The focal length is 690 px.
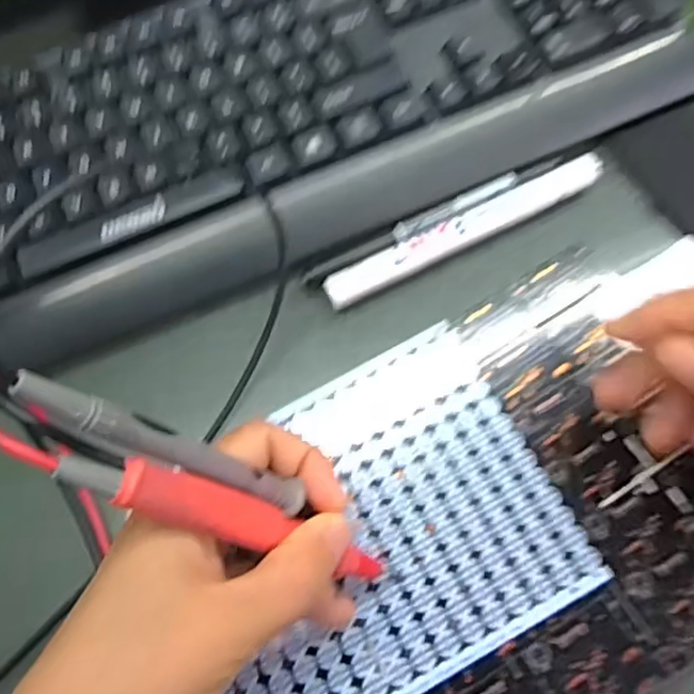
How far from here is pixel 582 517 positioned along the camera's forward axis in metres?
0.288

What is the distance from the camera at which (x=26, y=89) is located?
33.6 cm

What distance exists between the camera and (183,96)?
33.3 cm

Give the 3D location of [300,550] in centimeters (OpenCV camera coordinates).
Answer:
(-1.6, 6.5, 23.4)

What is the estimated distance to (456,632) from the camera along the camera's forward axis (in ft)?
0.912

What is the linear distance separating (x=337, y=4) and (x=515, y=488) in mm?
251

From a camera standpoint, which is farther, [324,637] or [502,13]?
[502,13]

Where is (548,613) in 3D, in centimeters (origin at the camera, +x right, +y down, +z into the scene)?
(7.5, 9.8, 27.9)

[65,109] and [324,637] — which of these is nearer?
[324,637]

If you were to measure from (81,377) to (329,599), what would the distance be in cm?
15.9

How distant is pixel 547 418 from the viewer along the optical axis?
301 millimetres

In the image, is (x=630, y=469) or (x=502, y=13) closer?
(x=630, y=469)

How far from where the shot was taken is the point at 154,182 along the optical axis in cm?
32.4

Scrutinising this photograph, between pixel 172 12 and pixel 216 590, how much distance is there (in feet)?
0.935

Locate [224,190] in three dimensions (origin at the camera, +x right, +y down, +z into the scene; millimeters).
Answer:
(-60, -77, 326)

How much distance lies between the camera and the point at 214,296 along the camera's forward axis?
0.338 m

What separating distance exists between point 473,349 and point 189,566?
15.2cm

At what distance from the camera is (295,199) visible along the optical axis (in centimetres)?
32.9

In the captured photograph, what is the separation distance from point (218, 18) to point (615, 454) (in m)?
0.285

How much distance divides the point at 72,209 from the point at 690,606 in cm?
30.9

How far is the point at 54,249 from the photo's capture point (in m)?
0.320
